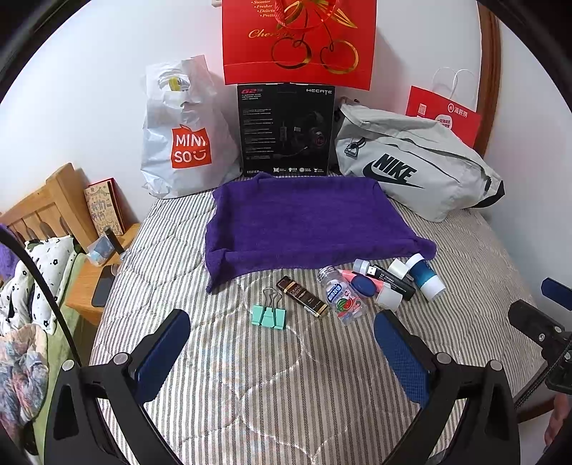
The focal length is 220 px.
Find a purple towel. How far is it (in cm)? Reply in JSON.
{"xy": [307, 222], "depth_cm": 39.1}
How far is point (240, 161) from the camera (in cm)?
50.1
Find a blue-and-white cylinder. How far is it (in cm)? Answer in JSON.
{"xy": [425, 275], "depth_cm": 27.9}
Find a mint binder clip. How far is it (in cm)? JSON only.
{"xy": [268, 315], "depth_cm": 27.2}
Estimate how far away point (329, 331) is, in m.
0.257
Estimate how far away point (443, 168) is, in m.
0.332
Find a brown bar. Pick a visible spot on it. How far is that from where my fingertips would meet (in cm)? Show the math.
Where the fingertips would meet: pixel (282, 305), depth: about 13.1 cm
Brown bar: pixel (302, 295), depth: about 28.4 cm
Ahead = object depth - fingertip depth = 28.4 - 13.1 = 15.3 cm
Right of the fingertips: about 2.7 cm
Down from the fingertips: about 2.9 cm
Straight-line distance = sqrt(ahead^2 + right^2 + down^2) = sqrt(15.3^2 + 2.7^2 + 2.9^2) = 15.8 cm
